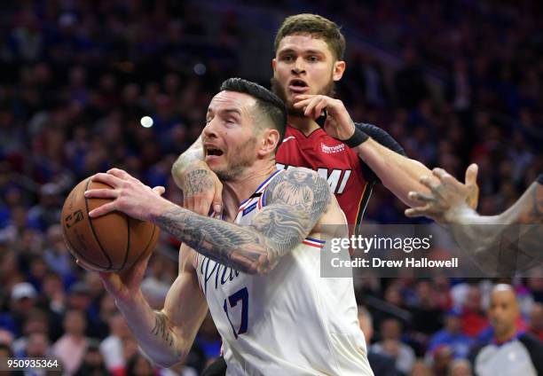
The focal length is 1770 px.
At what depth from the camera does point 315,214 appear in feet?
24.7

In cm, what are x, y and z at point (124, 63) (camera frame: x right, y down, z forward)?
(-225, -191, 2711)

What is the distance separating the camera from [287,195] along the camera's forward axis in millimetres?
7531

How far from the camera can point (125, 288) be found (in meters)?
8.33

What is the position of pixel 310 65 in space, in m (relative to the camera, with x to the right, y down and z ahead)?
(0.21, -0.66, 9.47)

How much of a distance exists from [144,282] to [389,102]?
12066 millimetres

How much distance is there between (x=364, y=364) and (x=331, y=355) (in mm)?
302

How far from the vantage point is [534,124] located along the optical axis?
30062 millimetres

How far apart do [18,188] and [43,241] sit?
245 centimetres

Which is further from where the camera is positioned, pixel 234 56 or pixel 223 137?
pixel 234 56

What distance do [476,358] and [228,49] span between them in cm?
1570

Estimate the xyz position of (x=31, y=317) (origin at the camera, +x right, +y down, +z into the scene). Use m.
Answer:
(-2.23, 1.21, 16.44)

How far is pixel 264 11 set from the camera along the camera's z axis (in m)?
33.1

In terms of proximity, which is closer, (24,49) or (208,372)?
(208,372)

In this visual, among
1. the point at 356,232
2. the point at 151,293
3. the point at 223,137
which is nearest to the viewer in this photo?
the point at 223,137

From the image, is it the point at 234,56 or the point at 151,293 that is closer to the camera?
the point at 151,293

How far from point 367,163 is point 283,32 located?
117 cm

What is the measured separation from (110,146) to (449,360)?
7863mm

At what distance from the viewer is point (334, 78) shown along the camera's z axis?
32.1 feet

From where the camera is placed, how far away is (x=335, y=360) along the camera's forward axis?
7.67 metres

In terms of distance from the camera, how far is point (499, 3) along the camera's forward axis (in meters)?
38.7

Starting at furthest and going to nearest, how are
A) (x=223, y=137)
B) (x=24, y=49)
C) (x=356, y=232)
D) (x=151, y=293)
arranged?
(x=24, y=49), (x=151, y=293), (x=356, y=232), (x=223, y=137)

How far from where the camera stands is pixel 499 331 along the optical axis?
48.3 feet
